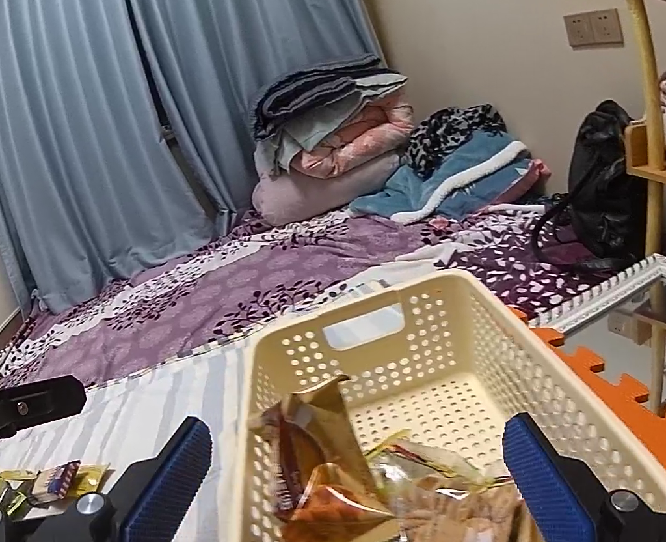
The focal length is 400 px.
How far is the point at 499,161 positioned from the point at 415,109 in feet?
2.14

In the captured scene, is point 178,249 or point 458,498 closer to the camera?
point 458,498

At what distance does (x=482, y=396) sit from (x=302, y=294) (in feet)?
2.02

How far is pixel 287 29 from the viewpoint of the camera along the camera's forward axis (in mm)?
1553

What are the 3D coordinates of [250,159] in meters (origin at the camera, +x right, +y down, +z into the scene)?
(-0.360, -0.483, 1.669)

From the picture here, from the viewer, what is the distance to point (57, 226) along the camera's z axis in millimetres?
1370

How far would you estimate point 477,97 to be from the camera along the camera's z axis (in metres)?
1.23

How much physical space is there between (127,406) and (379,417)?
40.4 cm

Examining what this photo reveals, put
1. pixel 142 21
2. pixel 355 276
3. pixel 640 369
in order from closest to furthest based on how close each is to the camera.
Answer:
pixel 640 369 → pixel 355 276 → pixel 142 21

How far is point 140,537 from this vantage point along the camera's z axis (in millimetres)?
62

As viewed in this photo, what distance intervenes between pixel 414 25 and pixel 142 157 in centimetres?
119.9

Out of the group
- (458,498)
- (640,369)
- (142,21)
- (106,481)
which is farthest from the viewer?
(142,21)

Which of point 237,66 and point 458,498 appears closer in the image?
point 458,498

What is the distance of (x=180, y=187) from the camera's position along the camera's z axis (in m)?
1.47

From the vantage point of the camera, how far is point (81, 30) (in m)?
1.18

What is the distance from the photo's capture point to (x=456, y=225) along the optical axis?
1007 millimetres

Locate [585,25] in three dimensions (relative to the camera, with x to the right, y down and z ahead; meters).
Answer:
(0.584, -0.610, 0.684)

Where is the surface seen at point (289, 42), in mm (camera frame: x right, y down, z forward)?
(-208, -1026, 1578)

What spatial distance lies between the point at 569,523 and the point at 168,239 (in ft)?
5.49

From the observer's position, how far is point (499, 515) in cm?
15.2

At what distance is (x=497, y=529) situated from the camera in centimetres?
14.3

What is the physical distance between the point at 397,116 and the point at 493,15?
0.51 meters
